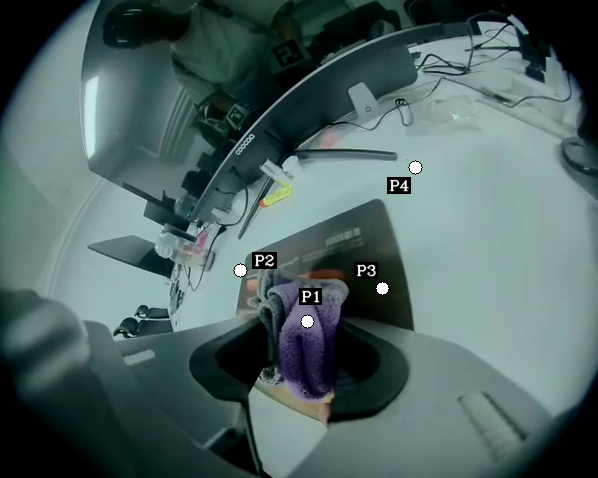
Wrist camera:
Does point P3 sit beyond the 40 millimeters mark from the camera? Yep
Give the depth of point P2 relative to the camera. Around 262 millimeters
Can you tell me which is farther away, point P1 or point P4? Point P4
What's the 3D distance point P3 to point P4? Around 124 millimeters
